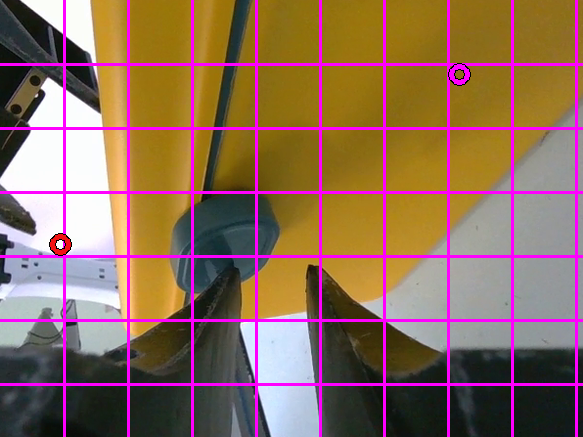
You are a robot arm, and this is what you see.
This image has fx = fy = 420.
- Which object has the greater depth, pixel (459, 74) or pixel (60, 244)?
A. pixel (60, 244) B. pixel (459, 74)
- A
